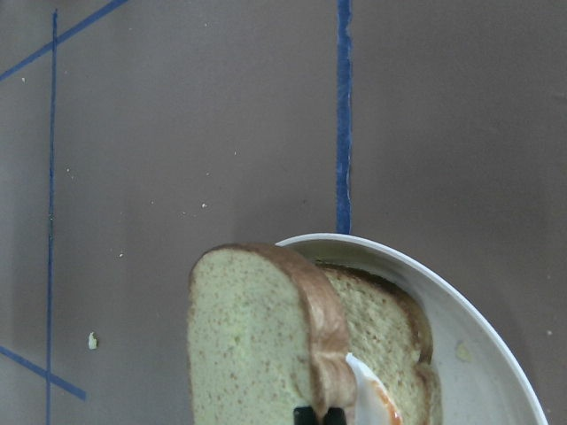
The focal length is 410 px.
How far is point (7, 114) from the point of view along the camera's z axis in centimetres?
58.6

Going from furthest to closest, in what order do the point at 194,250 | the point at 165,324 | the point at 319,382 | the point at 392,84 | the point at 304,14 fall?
the point at 165,324 > the point at 194,250 > the point at 304,14 > the point at 392,84 > the point at 319,382

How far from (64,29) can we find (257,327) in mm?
474

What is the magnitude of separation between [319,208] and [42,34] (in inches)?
18.59

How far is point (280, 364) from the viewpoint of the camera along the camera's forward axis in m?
0.152

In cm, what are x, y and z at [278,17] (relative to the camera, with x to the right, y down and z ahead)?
(-0.4, -12.9, 27.3)

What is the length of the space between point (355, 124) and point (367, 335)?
0.117 m

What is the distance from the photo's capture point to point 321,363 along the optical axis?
14.2cm

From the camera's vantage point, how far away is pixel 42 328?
49.5 cm

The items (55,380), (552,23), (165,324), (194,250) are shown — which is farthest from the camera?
(55,380)

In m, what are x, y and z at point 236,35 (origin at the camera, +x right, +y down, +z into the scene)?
(-0.035, -0.127, 0.297)

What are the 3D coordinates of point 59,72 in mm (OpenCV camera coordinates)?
(-264, -163, 479)

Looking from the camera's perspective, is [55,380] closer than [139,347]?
No

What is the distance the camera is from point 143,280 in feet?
1.203

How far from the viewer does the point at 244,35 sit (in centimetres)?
29.2

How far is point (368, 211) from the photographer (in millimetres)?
230

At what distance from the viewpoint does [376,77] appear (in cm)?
22.8

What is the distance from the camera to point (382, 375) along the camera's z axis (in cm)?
18.8

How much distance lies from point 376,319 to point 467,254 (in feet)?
0.177

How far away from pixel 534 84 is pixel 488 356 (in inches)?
4.81

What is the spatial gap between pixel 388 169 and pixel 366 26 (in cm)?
8.4

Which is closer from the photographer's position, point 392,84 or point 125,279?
point 392,84
